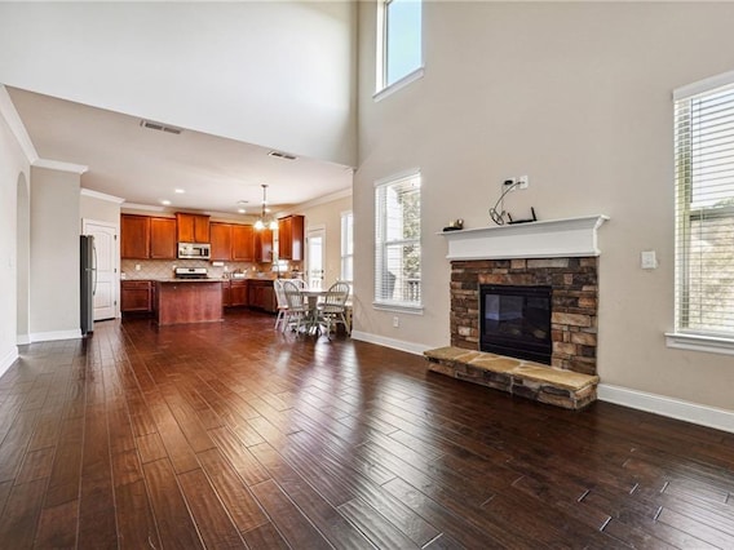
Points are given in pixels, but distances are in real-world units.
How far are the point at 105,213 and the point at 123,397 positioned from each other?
6496 millimetres

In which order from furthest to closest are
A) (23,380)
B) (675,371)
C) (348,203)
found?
(348,203)
(23,380)
(675,371)

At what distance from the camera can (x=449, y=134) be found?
13.4 ft

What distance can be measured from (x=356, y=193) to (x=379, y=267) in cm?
136

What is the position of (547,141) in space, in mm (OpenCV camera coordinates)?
(1663, -1230, 3148)

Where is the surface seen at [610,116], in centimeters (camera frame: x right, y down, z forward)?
(197, -128, 274)

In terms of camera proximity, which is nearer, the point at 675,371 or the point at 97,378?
the point at 675,371

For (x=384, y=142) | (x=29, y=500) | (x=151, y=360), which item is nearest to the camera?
(x=29, y=500)

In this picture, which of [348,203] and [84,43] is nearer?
[84,43]

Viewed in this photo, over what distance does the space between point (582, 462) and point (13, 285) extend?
19.4 ft

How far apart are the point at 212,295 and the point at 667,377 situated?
7695 mm

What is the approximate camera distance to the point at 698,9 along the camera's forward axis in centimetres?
231

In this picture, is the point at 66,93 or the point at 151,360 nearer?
the point at 66,93

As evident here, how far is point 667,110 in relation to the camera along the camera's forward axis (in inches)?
96.7

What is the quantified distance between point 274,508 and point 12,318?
4.64 metres

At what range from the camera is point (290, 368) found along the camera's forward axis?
152 inches

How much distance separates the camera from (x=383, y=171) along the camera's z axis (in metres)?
5.07

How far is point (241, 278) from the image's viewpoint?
10.3 m

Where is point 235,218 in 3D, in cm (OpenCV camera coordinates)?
(-373, -161, 1023)

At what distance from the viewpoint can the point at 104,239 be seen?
7.75 m

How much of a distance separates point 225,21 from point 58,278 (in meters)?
4.57

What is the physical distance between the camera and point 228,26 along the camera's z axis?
174 inches

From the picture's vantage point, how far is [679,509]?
148 cm
